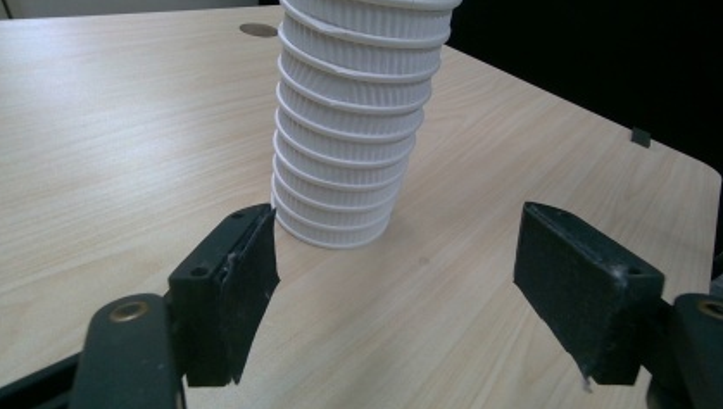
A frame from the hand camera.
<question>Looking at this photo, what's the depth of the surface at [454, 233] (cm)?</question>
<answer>25</answer>
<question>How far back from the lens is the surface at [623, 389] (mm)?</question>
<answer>188</answer>
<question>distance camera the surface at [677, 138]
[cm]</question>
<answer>56</answer>
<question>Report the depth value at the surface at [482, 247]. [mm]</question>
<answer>248</answer>
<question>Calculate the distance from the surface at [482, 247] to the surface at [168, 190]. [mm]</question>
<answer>204</answer>
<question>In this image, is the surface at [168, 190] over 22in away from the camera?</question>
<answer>No.</answer>
